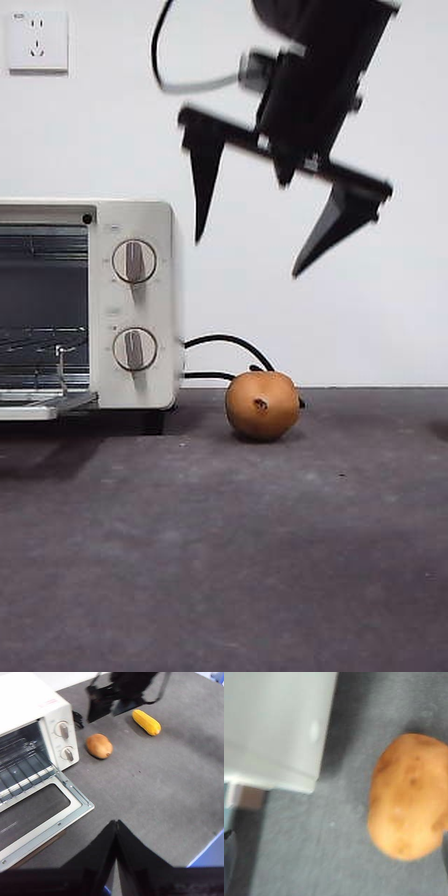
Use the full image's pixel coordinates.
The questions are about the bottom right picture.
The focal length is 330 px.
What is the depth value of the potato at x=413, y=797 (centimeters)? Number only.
22.5
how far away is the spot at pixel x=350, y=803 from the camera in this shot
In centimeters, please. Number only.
29.3
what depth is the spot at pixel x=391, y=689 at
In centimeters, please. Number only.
29.5
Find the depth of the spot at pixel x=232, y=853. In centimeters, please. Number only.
12.2
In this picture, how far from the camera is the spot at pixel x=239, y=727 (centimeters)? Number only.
16.2
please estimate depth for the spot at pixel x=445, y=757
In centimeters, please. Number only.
22.6
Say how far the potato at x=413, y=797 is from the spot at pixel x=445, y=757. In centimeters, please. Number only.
3.5
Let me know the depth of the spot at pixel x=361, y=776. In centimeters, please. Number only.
29.3
